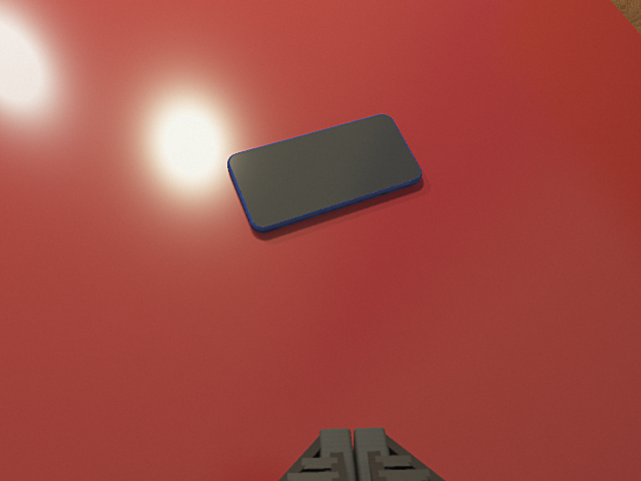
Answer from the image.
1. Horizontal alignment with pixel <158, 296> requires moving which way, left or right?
Looks like left.
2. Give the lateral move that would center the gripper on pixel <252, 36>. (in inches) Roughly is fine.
Approximately 2 in to the left.
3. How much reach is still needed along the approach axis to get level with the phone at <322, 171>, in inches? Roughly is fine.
Approximately 11 in.
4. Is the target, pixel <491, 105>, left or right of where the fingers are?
I'm going with right.
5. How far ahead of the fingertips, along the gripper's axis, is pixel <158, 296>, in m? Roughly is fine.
0.21 m or so.
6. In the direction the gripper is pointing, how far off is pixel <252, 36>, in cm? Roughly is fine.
Still 39 cm.
